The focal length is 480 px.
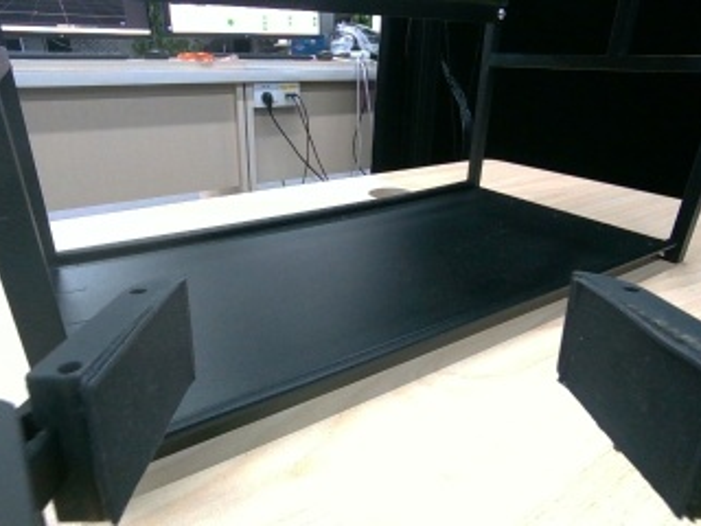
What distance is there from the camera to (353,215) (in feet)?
1.145

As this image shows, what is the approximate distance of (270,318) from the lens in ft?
0.705

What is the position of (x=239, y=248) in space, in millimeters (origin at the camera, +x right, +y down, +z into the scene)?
(-67, -9, 286)

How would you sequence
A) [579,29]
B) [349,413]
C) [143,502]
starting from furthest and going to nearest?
1. [579,29]
2. [349,413]
3. [143,502]

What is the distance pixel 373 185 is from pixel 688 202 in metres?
0.258

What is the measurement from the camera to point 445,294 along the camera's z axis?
0.795 feet

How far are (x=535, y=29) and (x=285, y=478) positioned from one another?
1.261 m

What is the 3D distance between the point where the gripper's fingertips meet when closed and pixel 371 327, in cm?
10.0

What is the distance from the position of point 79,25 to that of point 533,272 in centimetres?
168.1

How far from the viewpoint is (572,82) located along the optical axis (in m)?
1.093

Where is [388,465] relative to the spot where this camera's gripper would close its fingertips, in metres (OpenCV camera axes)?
(0.005, 0.057, 0.037)

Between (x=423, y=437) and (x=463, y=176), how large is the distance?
1.297 ft

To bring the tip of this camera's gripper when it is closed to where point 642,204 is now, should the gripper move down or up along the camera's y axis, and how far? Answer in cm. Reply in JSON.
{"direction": "up", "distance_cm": 5.9}

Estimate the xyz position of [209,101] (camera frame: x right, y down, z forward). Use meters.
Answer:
(-0.399, -0.455, 1.331)

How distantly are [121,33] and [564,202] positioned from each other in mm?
1561

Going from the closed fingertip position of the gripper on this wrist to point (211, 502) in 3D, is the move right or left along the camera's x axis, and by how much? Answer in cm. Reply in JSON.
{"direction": "left", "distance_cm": 4.7}

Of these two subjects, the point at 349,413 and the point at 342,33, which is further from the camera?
the point at 342,33

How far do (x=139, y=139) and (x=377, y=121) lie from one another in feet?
2.199

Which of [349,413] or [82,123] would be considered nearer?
[349,413]

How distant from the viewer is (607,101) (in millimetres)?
1036

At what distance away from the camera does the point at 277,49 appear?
1732 millimetres

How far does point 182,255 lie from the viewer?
276 mm

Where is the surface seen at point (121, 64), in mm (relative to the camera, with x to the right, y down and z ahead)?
(-636, -551, 1299)

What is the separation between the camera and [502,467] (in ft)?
0.495

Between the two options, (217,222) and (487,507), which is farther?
(217,222)

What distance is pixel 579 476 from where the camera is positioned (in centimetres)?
14.9

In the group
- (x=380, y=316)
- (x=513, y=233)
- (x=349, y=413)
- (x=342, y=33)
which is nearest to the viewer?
(x=349, y=413)
